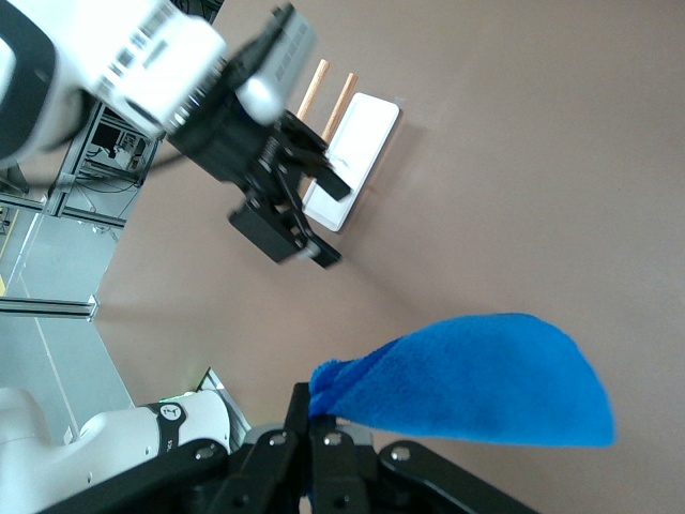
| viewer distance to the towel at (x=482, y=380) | 17.5cm |
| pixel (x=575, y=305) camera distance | 50.8cm |
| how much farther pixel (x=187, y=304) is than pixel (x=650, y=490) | 53.9cm |
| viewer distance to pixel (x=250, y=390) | 81.1cm |
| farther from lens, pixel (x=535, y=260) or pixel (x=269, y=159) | pixel (x=535, y=260) |
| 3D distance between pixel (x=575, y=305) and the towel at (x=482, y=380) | 40.2cm |
